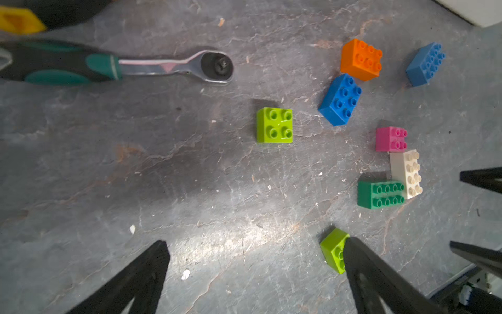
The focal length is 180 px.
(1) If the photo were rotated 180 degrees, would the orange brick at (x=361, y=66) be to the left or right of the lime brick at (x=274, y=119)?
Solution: left
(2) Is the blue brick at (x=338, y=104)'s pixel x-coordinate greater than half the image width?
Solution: yes
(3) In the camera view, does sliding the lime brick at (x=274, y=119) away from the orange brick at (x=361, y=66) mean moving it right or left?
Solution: left
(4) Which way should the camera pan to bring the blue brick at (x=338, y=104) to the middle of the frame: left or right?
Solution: right
